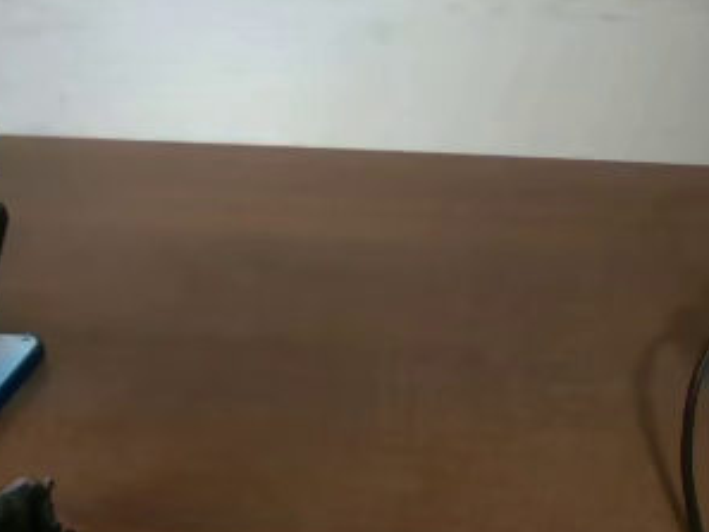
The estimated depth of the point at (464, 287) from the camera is 17.8 in.
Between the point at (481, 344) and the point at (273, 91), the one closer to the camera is the point at (481, 344).
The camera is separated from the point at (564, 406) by 14.1 in.
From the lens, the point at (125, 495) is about 12.9 in away.
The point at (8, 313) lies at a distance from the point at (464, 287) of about 10.0 in.
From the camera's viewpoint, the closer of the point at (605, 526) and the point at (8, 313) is the point at (605, 526).
